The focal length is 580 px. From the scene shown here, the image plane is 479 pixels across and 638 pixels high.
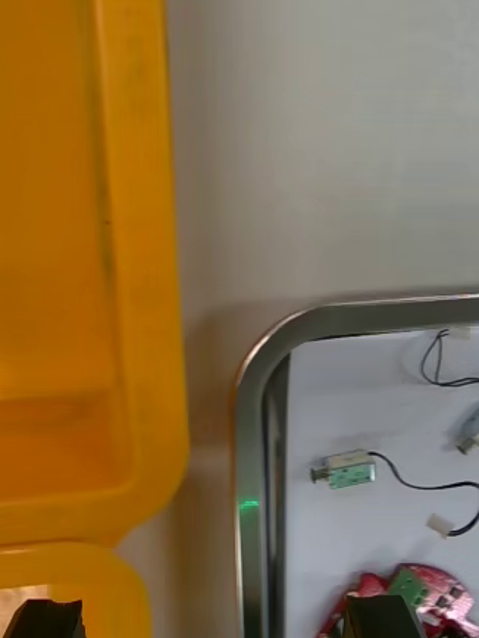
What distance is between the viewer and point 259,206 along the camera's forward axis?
0.22 metres

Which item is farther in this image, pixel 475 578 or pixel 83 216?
pixel 475 578

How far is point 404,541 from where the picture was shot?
0.912 ft

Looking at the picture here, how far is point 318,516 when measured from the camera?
10.37 inches

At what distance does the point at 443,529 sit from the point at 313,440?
89 mm

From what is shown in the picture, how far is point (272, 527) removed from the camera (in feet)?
0.85

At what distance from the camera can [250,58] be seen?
0.680 feet

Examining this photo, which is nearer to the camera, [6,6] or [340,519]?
[6,6]

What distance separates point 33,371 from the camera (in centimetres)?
22.2

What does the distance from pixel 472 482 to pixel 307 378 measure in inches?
4.09

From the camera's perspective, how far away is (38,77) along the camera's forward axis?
0.638 ft

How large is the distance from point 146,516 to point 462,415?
158 mm

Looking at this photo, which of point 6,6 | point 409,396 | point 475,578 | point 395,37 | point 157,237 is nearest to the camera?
point 157,237

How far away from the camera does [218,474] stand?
251mm

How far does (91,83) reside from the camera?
19.8 cm

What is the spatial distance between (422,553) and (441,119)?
7.90 inches

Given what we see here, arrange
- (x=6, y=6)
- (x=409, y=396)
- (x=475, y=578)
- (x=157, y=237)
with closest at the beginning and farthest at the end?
(x=157, y=237) → (x=6, y=6) → (x=409, y=396) → (x=475, y=578)

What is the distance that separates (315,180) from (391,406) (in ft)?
0.34

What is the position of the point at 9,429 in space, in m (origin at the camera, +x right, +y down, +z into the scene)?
(-0.085, 0.041, 0.209)

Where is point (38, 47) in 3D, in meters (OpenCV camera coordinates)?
(-0.066, -0.090, 0.192)

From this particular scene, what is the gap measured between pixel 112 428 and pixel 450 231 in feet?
0.51

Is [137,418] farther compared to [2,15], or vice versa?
[2,15]

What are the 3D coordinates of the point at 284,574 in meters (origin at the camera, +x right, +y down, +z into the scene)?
(0.021, 0.121, 0.269)
